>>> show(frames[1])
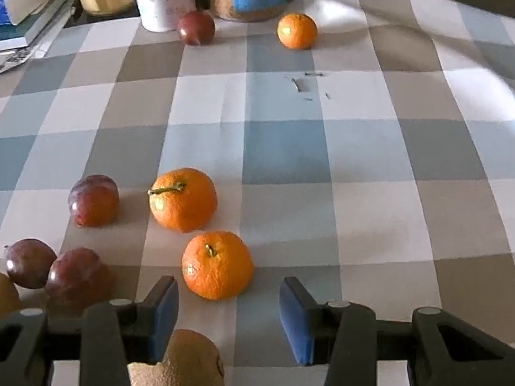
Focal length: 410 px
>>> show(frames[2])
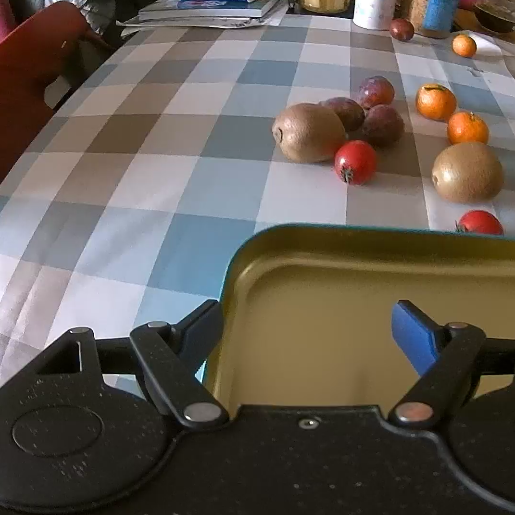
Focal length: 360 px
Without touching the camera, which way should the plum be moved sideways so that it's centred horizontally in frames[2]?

left

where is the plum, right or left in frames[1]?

left

